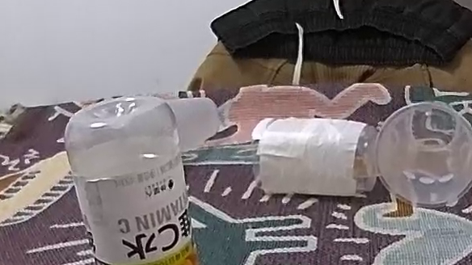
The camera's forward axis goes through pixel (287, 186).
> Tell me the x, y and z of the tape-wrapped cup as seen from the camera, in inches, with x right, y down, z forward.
(1.1, -1.4, 16.1)
